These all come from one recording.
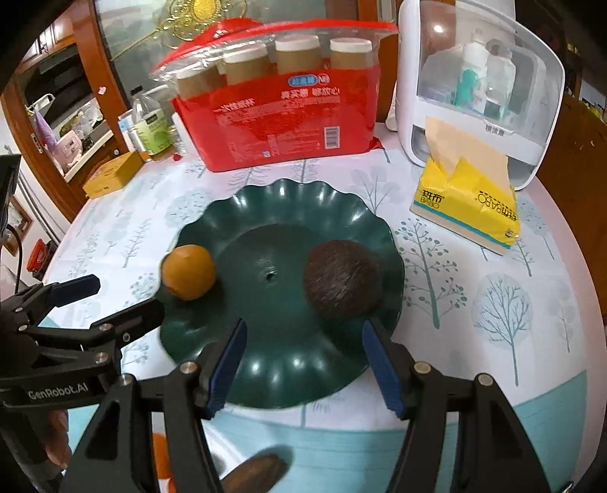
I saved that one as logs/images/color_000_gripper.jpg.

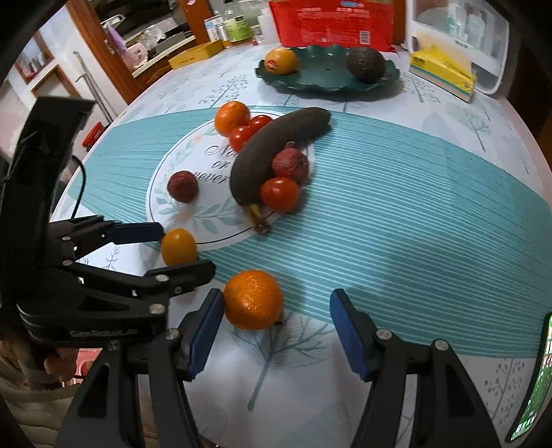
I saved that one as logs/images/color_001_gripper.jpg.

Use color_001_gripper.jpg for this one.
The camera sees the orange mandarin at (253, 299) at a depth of 11.4 cm.
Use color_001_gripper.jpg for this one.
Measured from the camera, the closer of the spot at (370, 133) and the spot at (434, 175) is the spot at (434, 175).
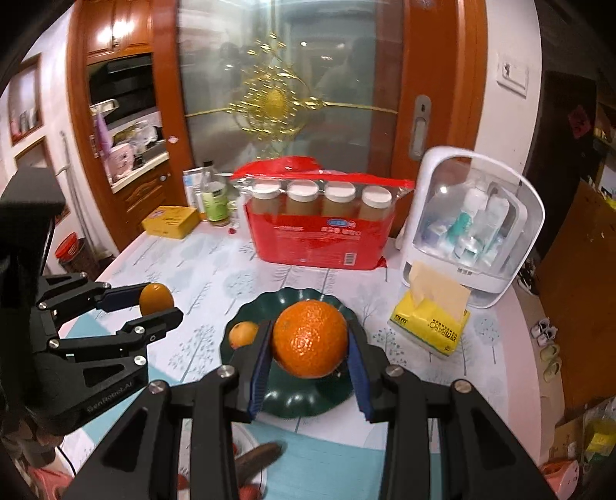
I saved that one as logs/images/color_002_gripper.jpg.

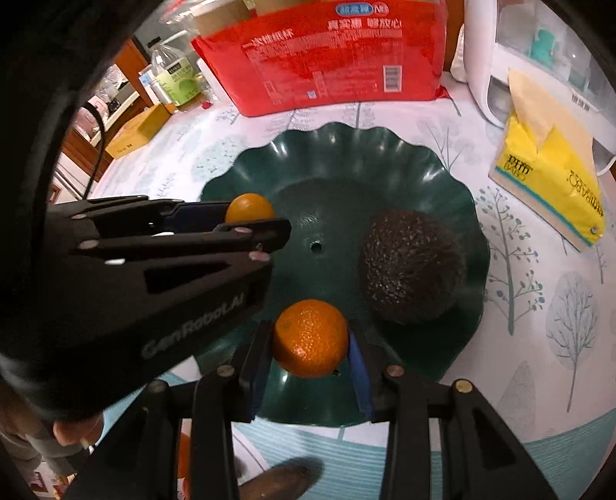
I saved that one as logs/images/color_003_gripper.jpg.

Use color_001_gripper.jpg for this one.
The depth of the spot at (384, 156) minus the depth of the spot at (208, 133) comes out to -6.7 cm.
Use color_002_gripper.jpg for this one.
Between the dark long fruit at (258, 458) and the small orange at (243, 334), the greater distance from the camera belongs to the small orange.
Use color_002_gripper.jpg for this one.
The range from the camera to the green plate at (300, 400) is 30.4 cm.
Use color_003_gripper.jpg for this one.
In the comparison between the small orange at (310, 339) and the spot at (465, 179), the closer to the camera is the small orange at (310, 339).
